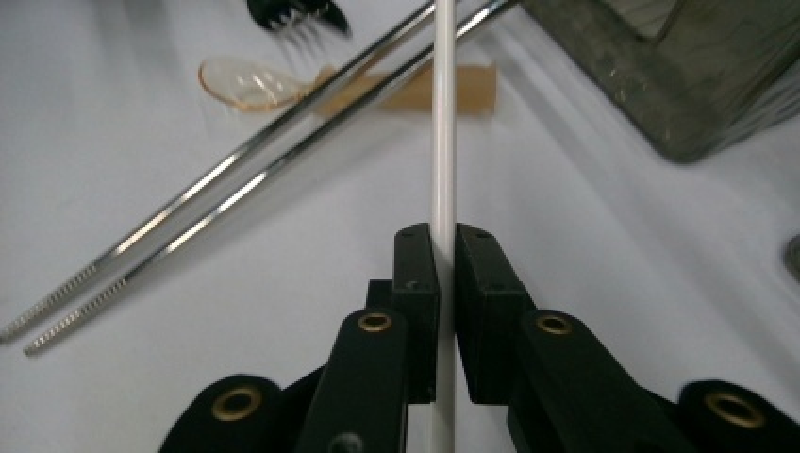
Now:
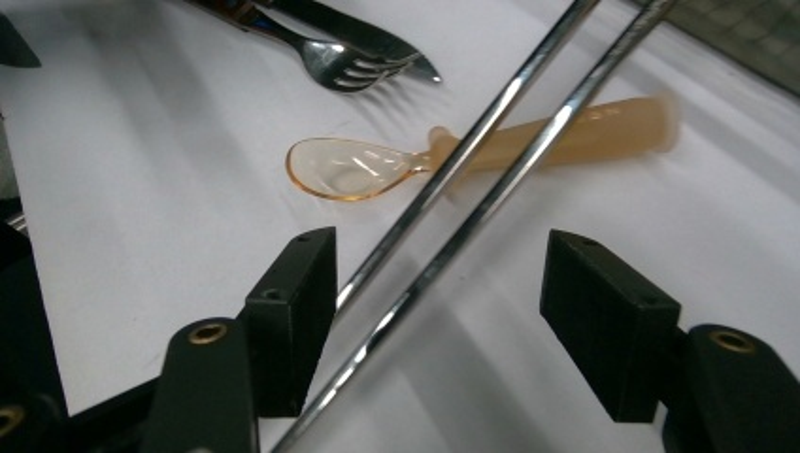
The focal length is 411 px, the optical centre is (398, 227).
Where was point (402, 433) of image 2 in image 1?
[234, 277]
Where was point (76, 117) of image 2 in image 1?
[52, 15]
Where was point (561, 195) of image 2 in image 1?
[409, 133]
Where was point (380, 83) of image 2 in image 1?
[302, 29]
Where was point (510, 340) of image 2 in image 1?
[333, 227]
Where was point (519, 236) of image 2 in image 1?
[367, 158]
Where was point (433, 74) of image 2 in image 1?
[346, 29]
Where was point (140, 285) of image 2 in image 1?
[71, 150]
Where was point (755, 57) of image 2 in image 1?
[582, 55]
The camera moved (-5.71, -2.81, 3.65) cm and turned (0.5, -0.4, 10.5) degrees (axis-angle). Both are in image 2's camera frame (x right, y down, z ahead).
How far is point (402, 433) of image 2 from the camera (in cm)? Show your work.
Same point in image 1: (234, 277)
Lens distortion: small
With the camera's turn undone = (234, 277) rotated by (-0.5, 0.4, -10.5) degrees = (249, 309)
Shift in x = 249 - 402 = -153 px
Pixels from centre = 249 - 398 = -149 px
Depth = (focal length × move right - pixels from centre × move ahead) / shift = (411 × (-5.71) - (-149) × 3.65) / (-153) = (-2346.81 - (-543.85)) / (-153) = -1802.96 / (-153) = 11.8 cm
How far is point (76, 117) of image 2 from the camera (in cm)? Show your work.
Same point in image 1: (52, 15)
Lens distortion: small
With the camera's turn undone = (52, 15) rotated by (-0.5, 0.4, -10.5) degrees = (26, 86)
Shift in x = 26 - 76 = -50 px
Pixels from centre = 26 - 398 = -372 px
Depth = (focal length × move right - pixels from centre × move ahead) / shift = (411 × (-5.71) - (-372) × 3.65) / (-50) = (-2346.81 - (-1357.8)) / (-50) = -989.01 / (-50) = 19.8 cm
